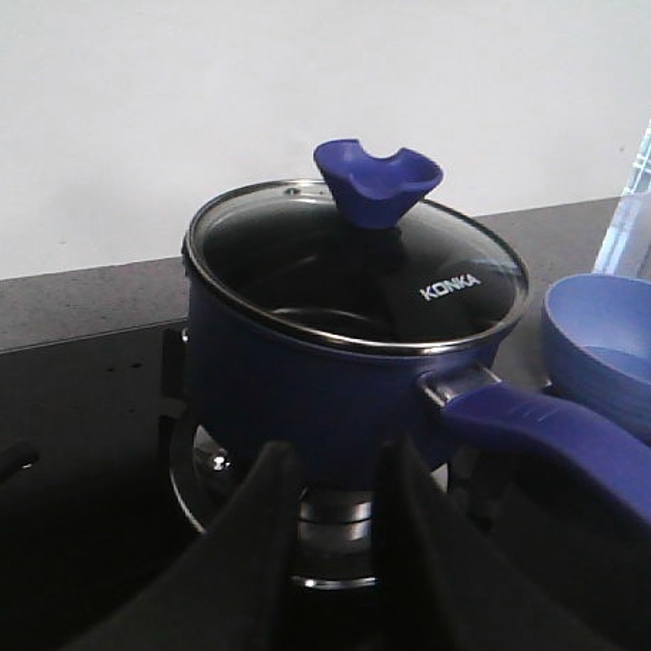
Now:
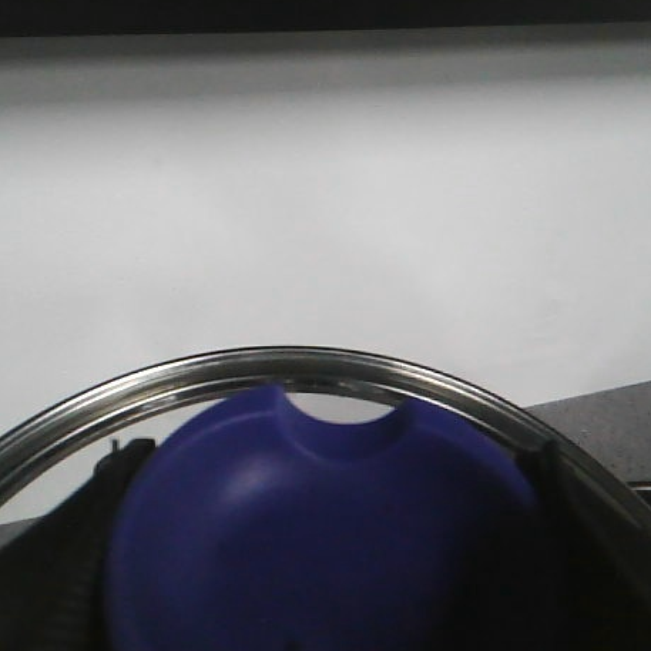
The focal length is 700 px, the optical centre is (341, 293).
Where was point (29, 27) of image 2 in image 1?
out of view
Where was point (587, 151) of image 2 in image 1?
[309, 3]
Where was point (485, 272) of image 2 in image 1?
[233, 104]
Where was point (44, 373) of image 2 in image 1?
out of view
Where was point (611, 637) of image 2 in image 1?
on the gripper
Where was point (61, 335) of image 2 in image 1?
out of view
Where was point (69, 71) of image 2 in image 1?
out of view
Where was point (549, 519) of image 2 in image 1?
on the gripper
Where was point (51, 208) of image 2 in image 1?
out of view
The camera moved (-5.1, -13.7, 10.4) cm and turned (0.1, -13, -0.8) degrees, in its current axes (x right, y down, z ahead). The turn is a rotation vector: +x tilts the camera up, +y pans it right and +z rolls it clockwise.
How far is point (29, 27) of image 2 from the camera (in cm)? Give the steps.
Same point in image 1: out of view, so can't triangulate
Estimated depth ≈ 24.1 cm
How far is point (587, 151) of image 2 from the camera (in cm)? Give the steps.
Same point in image 1: (309, 3)
Lens distortion: small
Without the rotation = (309, 3) rotated by (-0.1, 13, 0.8) degrees = (473, 0)
Parallax in y = 0 - 151 = -151 px
Pixels from centre = 0 - 293 = -293 px
Depth = (focal length · move down - pixels from centre · move ahead) / parallax = (700 · (-13.7) - (-293) · 10.4) / (-151) = (-9590 - (-3047.2)) / (-151) = -6542.8 / (-151) = 43.3 cm
